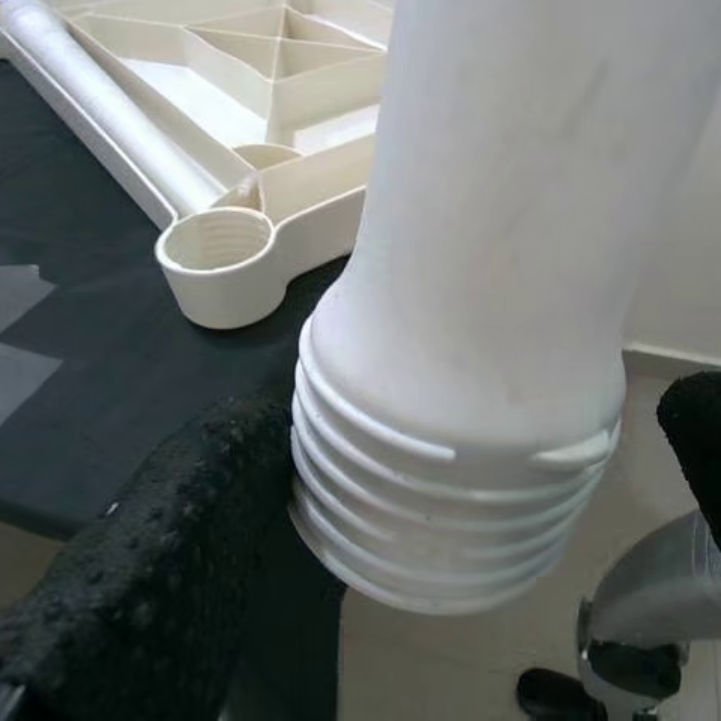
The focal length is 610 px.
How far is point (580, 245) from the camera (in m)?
0.067
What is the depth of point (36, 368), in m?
0.282
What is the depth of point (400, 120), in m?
0.066
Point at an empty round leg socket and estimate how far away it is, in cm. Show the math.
Location: (223, 256)
Endpoints: (201, 211), (249, 323)
Size in the image = √((249 - 201)² + (323 - 211)²) = 122 px
Actual size ≈ 6.0 cm
Depth = focal length · actual size / size in the image = 610 · 6.0 / 122 = 30.0 cm
